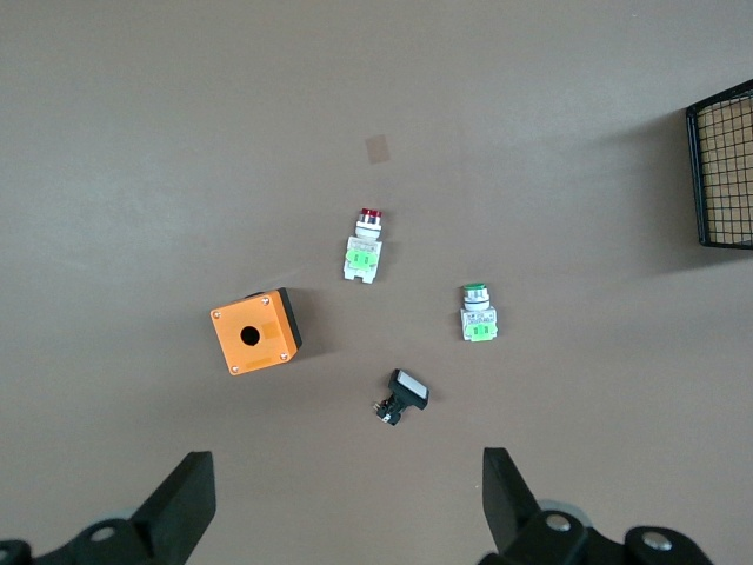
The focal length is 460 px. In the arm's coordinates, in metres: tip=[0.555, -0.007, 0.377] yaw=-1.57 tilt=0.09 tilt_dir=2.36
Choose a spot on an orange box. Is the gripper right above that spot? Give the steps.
Orange box: at (254, 326)
Going straight down, the gripper lands at: (392, 290)
Offset right in the picture ≈ -0.147 m
Offset up in the picture ≈ -0.027 m
Picture right, in the arm's axes = (cos(yaw), sin(yaw)) = (cos(-1.57), sin(-1.57)) = (0.001, -1.000)
Picture up, in the arm's axes = (-sin(yaw), cos(yaw)) = (1.000, 0.001)
Move = offset right * picture right + offset up * picture up = -0.147 * (0.001, -1.000) + (-0.027) * (1.000, 0.001) = (-0.027, 0.147) m
Goal = tip + move = (0.555, -0.007) + (-0.027, 0.147) = (0.528, 0.140) m
Length of the move = sqrt((-0.027)^2 + 0.147^2) = 0.149 m
Lined up (within 0.02 m)? 0.149 >= 0.02, so no
